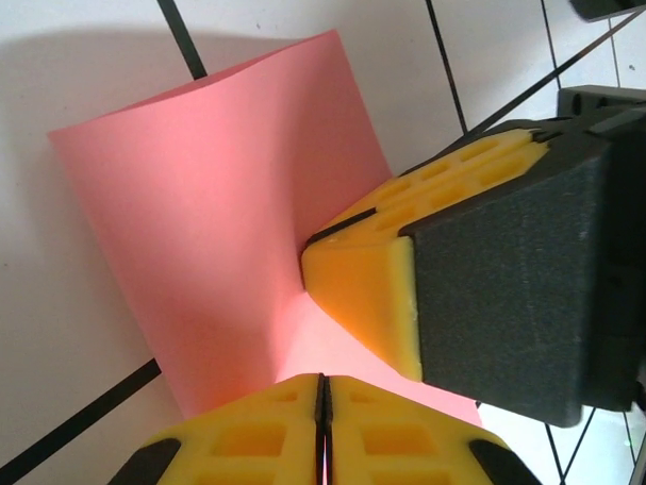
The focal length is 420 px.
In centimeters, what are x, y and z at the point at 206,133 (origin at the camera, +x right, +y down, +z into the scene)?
(-2.5, -2.3, 8.9)

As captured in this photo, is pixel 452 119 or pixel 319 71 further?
pixel 452 119

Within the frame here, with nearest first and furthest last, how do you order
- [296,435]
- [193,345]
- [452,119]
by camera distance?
[296,435] → [193,345] → [452,119]

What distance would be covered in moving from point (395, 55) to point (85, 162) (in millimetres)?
105

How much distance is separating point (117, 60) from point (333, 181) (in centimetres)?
6.1

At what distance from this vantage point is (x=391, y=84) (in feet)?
0.459

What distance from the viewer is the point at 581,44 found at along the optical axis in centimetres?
24.8

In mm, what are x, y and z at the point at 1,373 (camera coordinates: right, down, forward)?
(-57, 24, 74)

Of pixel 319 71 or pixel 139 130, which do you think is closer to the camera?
pixel 139 130

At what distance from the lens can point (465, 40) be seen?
0.553 ft

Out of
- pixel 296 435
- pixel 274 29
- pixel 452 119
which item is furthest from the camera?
pixel 452 119

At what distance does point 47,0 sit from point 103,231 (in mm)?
44

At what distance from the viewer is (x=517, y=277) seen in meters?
0.079

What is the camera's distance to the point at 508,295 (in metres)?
0.081

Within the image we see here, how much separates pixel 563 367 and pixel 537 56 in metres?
0.184

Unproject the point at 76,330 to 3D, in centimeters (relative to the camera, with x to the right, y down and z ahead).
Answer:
(-4.8, 1.7, 8.2)

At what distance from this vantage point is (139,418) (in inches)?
3.52

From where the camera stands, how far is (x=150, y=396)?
91 mm

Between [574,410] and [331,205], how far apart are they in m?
0.075

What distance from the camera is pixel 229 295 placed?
0.094 metres

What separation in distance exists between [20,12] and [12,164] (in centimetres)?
2.8

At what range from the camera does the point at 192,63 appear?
0.315 ft
